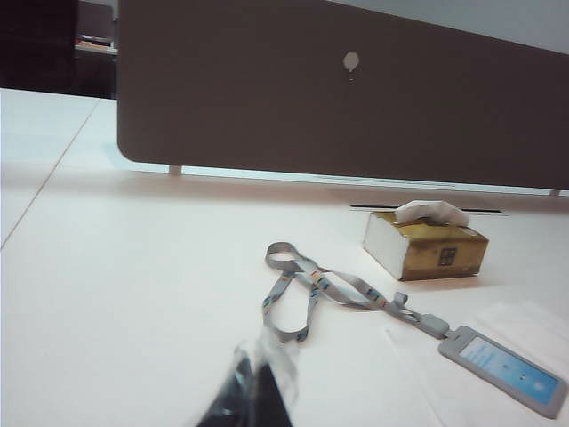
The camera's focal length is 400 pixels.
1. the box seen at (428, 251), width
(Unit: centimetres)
That'd be about 7.8 centimetres.
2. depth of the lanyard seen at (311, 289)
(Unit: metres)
I'd estimate 0.470 metres.
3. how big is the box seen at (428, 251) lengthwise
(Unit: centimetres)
It's 16.8 centimetres long.
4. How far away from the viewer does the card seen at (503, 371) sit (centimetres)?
Close to 39.1 centimetres.
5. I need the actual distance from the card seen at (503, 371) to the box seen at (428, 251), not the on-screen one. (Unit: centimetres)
Somewhere around 17.4 centimetres.
